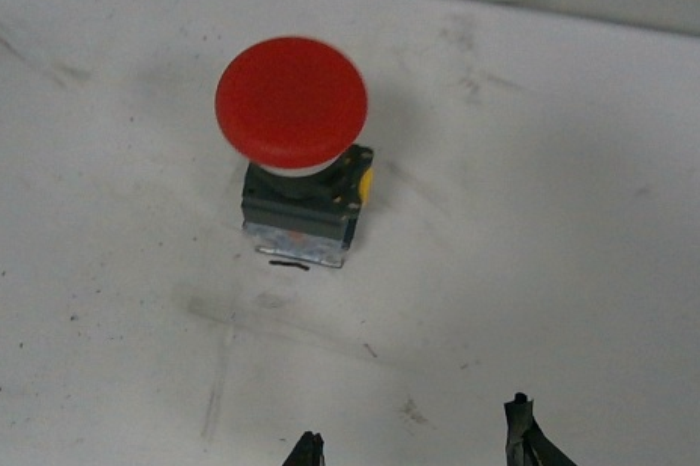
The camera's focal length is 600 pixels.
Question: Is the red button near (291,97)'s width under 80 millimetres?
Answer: Yes

